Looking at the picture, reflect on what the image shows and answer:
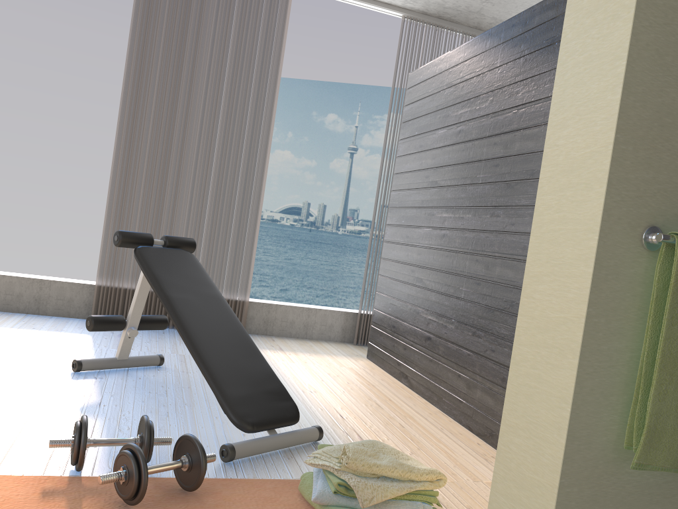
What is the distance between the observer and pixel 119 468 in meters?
1.73

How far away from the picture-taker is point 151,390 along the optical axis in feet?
9.35

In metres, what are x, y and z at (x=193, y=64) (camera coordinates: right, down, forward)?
(-1.07, -1.40, 4.33)

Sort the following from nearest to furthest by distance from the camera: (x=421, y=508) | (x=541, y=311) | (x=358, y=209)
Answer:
1. (x=541, y=311)
2. (x=421, y=508)
3. (x=358, y=209)

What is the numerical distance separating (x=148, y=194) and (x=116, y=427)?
7.68ft

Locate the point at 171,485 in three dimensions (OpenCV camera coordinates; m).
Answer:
(-0.54, 0.74, 1.89)

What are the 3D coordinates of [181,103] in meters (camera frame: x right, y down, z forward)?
(-1.16, -1.11, 4.32)

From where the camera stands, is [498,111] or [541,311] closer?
[541,311]

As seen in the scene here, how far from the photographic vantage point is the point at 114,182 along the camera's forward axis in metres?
4.26

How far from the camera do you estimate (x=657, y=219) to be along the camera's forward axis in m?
1.08

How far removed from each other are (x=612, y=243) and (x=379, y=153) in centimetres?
3337

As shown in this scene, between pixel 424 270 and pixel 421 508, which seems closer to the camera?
pixel 421 508

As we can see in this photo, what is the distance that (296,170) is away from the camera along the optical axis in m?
34.9

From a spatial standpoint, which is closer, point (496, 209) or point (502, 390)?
point (502, 390)

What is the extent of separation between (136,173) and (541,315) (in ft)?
12.2

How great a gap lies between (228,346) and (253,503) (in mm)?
833

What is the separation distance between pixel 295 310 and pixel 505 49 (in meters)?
2.58

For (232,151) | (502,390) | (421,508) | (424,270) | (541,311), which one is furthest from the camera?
(232,151)

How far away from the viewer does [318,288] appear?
3464cm

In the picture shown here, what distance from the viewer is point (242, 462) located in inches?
84.9

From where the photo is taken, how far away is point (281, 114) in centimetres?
3516

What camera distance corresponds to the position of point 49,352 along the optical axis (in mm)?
3271

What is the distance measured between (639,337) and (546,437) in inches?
10.0
